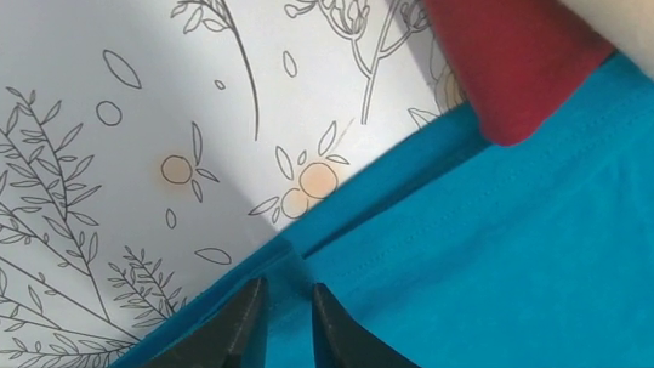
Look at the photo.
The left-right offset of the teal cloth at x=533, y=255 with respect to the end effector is 3.8 inches right.
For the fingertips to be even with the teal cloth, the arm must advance 1.2 inches.
